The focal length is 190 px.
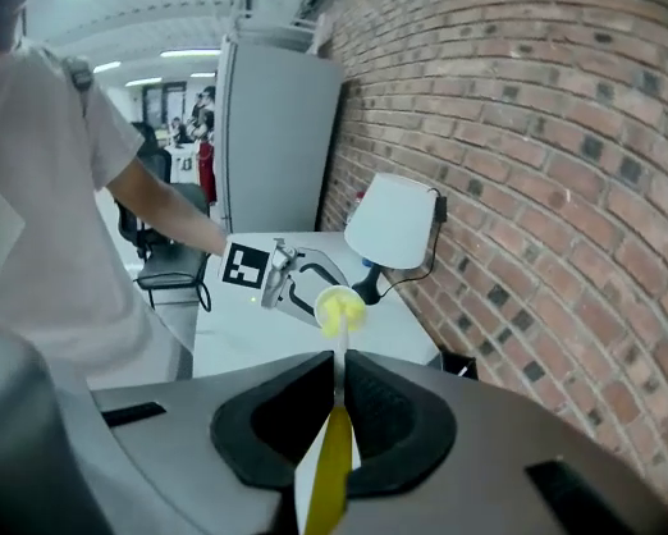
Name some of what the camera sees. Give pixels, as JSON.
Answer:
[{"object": "sponge", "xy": [342, 309]}, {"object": "brush handle", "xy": [333, 456]}]

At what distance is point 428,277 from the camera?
539mm

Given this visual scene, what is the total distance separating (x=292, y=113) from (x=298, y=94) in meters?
0.09

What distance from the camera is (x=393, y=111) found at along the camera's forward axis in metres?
0.55

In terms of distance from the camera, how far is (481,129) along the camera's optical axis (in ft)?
1.03

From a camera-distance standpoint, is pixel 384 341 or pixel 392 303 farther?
pixel 392 303

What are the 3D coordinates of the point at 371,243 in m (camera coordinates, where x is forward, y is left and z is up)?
(0.413, -0.082, 0.051)

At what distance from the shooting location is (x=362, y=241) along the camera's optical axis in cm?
42.6

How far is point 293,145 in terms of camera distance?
2.723 feet

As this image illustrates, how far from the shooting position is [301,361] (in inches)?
3.76

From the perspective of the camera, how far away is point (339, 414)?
10.2cm

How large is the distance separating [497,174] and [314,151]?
0.83 meters

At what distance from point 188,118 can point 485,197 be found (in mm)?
3601

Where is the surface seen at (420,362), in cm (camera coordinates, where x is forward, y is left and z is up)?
(45.6, -22.4, -25.3)

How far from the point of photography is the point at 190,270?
0.97 metres

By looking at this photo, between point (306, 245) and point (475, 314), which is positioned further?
point (306, 245)

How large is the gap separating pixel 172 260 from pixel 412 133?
1395 millimetres

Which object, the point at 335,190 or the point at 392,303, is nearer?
the point at 392,303
